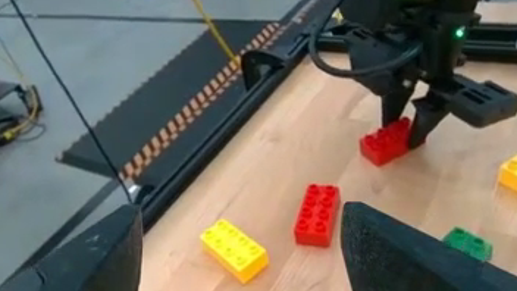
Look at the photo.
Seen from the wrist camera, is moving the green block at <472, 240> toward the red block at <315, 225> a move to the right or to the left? left
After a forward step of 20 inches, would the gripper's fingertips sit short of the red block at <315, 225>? no
